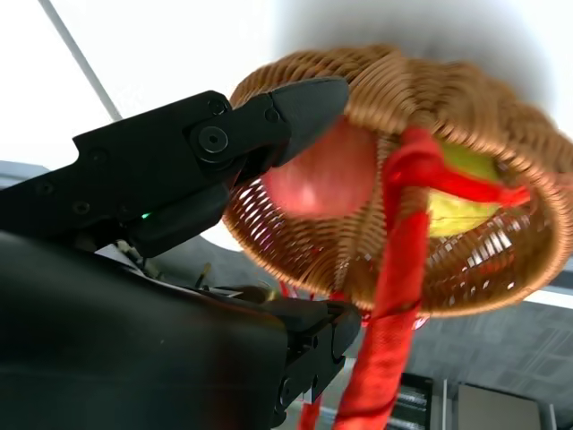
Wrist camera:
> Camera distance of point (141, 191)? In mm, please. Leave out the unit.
69
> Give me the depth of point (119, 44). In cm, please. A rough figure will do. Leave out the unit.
25
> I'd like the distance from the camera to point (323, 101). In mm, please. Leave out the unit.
99
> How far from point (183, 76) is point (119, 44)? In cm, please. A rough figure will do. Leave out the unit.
5
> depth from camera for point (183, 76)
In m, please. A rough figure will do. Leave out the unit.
0.26
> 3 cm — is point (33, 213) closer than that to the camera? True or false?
false
